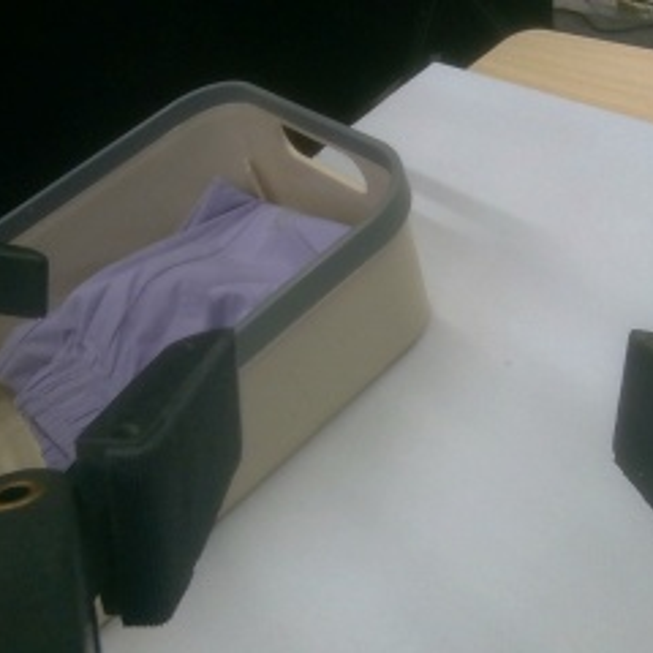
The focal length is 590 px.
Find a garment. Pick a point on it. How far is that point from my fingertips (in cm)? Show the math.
Where the fingertips would meet: pixel (421, 361), depth ≈ 11.2 cm
Garment: pixel (194, 281), depth ≈ 33.5 cm
Ahead = object depth − fingertip depth = 33.5 − 11.2 = 22.3 cm
Right of the fingertips ≈ -11.1 cm
Down from the fingertips ≈ -3.2 cm
Total distance = √(ahead² + right² + down²) = √(22.3² + (-11.1)² + (-3.2)²) = 25.1 cm
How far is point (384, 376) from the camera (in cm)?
29.1
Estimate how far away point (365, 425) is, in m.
0.277
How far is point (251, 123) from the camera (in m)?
0.352
